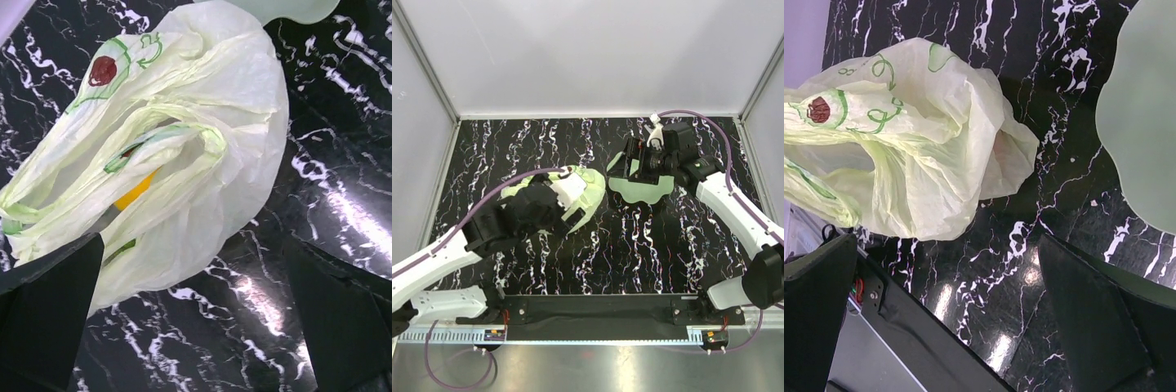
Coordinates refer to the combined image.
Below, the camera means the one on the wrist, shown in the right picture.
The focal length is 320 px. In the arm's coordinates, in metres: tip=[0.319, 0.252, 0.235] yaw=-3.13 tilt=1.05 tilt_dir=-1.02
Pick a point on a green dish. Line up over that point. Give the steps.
Green dish: at (1168, 123)
Spot straight below the gripper: (1100, 212)
Offset right in the picture ≈ 0.059 m
Offset up in the picture ≈ 0.074 m
Picture right, in the arm's axes = (cos(yaw), sin(yaw)) = (cos(-3.13), sin(-3.13)) = (-1.000, -0.012)
Picture up, in the arm's axes = (-sin(yaw), cos(yaw)) = (0.012, -1.000)
Move = offset right × picture right + offset up × picture up = 0.059 × (-1.000, -0.012) + 0.074 × (0.012, -1.000) = (-0.058, -0.075) m
New position = tip + move = (0.319, 0.252) + (-0.058, -0.075) = (0.261, 0.177) m
Length of the move = √((-0.058)² + (-0.075)²) = 0.095 m
Already lined up (within 0.02 m)? 0.095 ≥ 0.02, so no
